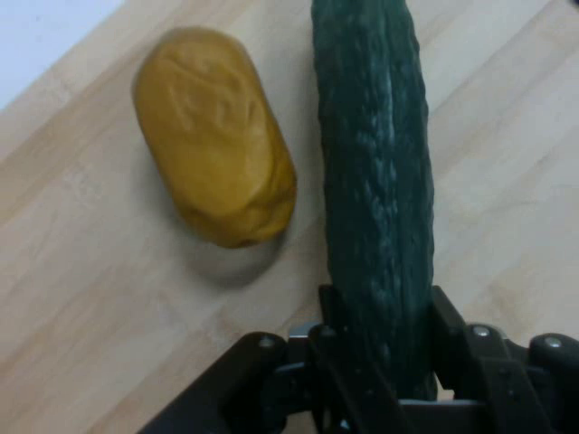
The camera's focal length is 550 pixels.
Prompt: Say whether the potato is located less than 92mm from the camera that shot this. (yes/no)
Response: no

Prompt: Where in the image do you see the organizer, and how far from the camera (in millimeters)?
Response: I can't see the organizer here.

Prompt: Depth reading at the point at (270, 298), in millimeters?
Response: 240mm

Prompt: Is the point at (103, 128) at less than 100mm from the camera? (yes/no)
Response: no

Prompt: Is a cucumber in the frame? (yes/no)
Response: yes

